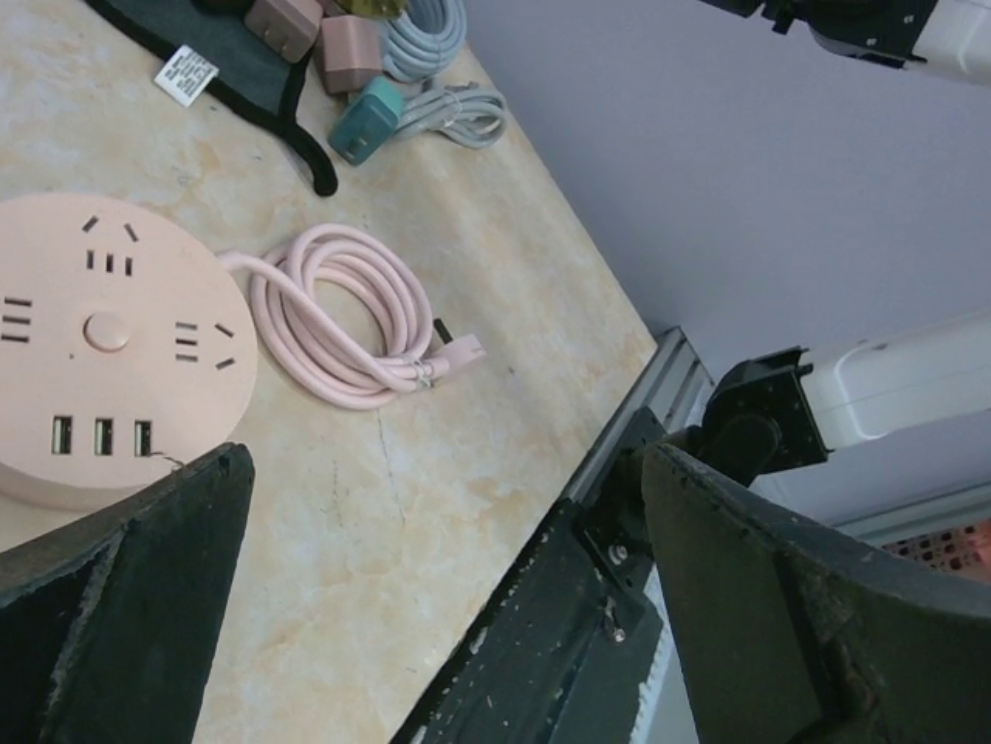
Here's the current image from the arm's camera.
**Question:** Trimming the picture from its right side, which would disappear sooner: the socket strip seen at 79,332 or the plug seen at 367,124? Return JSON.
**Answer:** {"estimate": "the plug"}

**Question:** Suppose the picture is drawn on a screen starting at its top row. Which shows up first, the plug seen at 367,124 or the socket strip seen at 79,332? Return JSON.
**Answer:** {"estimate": "the plug"}

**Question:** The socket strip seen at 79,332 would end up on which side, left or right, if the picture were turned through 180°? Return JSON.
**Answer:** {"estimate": "right"}

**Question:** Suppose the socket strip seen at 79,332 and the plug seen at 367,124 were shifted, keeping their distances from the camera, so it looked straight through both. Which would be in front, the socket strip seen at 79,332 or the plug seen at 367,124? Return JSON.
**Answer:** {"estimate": "the socket strip"}

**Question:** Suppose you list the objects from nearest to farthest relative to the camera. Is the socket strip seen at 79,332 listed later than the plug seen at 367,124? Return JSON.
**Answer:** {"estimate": "no"}

